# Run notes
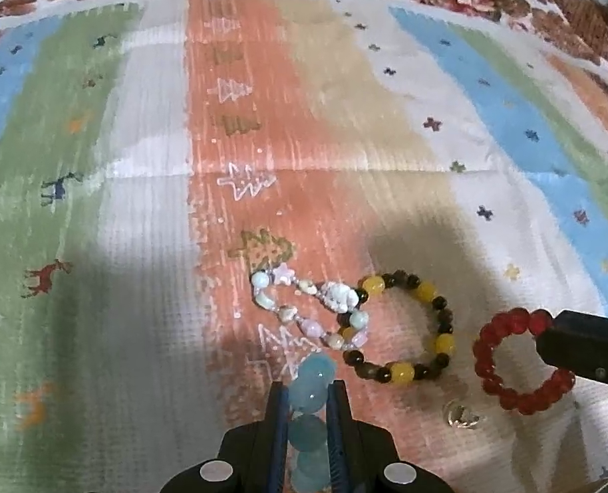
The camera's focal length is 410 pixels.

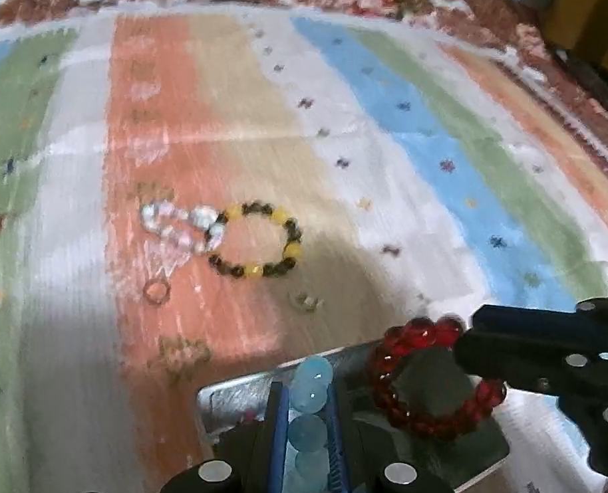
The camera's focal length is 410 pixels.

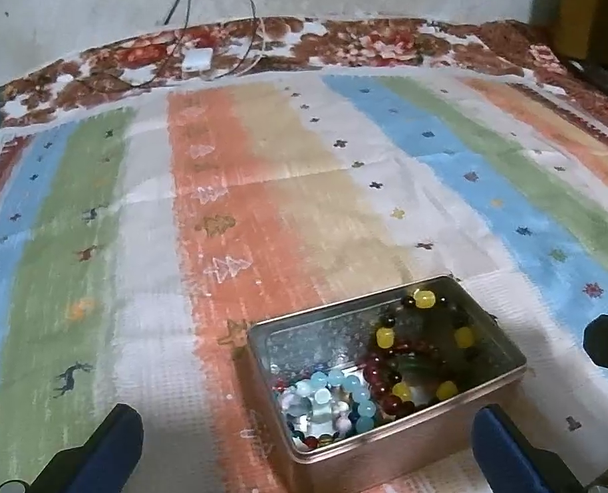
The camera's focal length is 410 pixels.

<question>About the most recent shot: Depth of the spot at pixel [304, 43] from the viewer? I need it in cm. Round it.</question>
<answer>97</answer>
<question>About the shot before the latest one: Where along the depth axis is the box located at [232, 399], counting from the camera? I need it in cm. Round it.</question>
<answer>18</answer>
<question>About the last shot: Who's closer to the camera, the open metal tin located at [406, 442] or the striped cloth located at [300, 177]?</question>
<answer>open metal tin</answer>
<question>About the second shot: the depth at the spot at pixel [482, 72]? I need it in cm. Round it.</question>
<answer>79</answer>
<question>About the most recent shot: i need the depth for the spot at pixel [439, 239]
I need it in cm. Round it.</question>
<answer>40</answer>
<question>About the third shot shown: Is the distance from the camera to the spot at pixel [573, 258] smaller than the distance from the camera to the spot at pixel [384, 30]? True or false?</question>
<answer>true</answer>
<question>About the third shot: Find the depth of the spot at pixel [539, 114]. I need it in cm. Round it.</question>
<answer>77</answer>
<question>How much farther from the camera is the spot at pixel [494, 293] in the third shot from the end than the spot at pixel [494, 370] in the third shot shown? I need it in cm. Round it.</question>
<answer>5</answer>
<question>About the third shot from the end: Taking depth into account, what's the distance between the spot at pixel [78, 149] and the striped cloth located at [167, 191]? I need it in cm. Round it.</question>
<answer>10</answer>
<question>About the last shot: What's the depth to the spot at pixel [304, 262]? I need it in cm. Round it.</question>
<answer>38</answer>
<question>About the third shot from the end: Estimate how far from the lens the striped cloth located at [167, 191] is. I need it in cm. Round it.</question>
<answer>28</answer>
